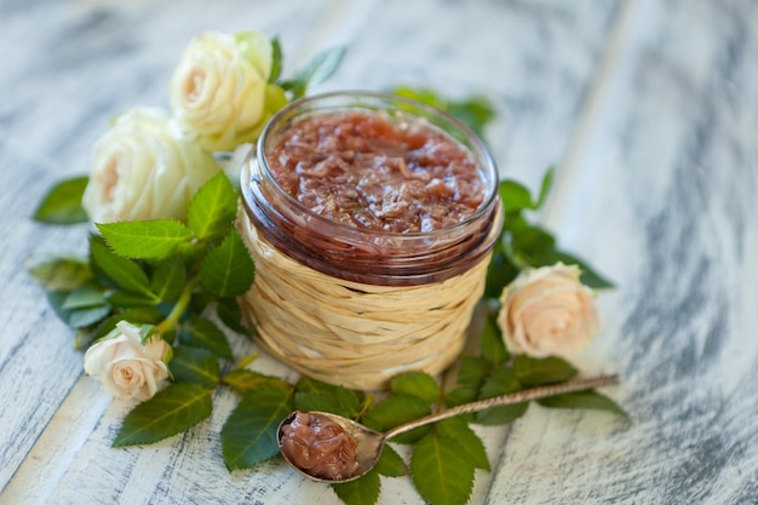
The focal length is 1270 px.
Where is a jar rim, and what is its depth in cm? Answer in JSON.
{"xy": [385, 99], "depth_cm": 48.3}
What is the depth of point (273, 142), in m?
0.450
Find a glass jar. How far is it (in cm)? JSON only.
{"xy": [361, 259], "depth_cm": 41.4}
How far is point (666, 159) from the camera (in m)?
0.613
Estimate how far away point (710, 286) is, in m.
0.535
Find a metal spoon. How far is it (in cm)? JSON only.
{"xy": [379, 438], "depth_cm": 43.0}
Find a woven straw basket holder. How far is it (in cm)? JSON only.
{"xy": [354, 320], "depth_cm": 42.6}
